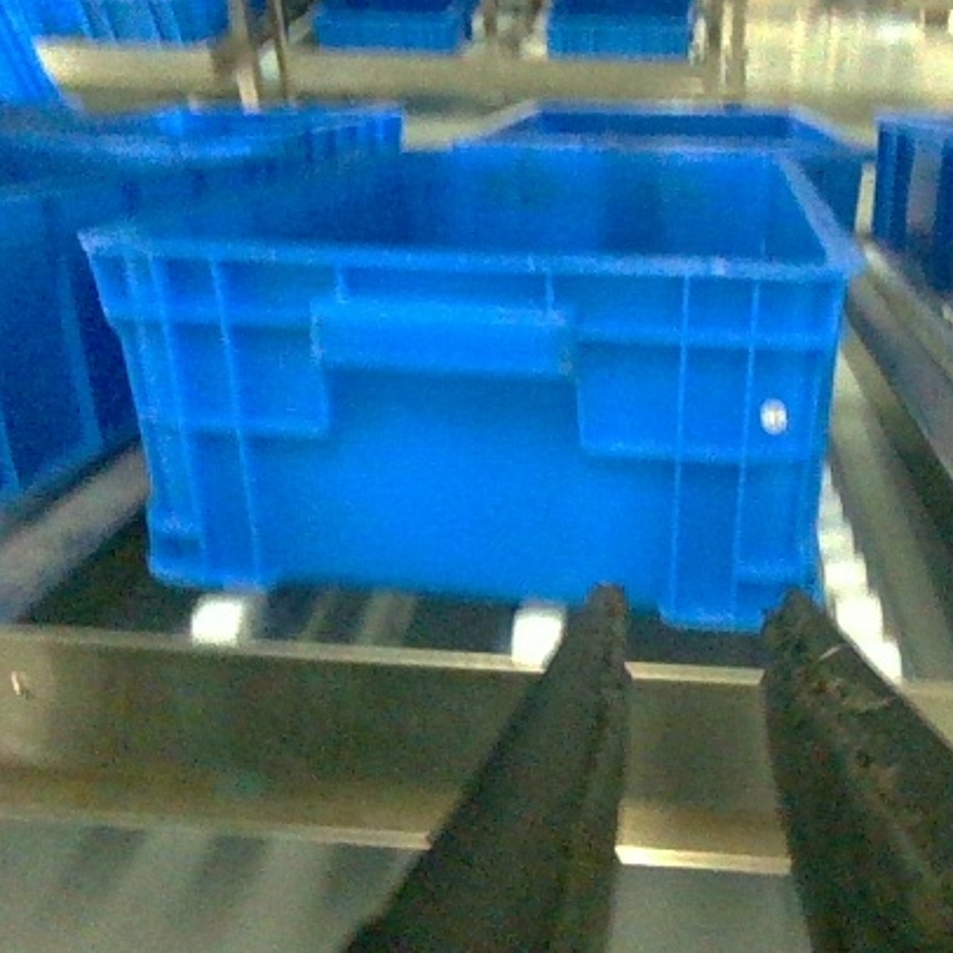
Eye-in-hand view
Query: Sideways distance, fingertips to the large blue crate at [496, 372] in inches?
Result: Left 2.1 inches.
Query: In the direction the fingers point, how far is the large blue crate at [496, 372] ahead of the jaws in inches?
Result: 9.6 inches.
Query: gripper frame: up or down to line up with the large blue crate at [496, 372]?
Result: Down.
